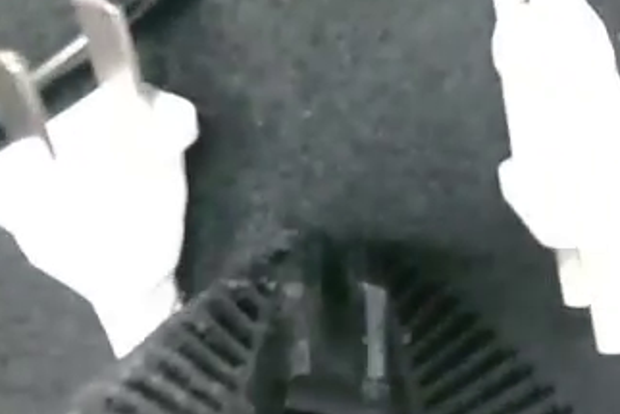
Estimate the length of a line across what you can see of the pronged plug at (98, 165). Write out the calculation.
True size ≈ 2.5 cm
Edge pixels: (8, 234), (186, 100)
Size in the image = √((186 − 8)² + (234 − 100)²) = 223 px
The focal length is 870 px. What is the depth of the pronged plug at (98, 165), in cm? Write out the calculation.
Depth = focal length × true size / size in the image = 870 × 2.5 / 223 = 9.8 cm
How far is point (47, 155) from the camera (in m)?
0.10
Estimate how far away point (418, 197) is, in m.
0.11
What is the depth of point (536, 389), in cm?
9.7
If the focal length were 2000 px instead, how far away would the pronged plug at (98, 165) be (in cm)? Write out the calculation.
Depth = focal length × true size / size in the image = 2000 × 2.5 / 223 = 22.4 cm
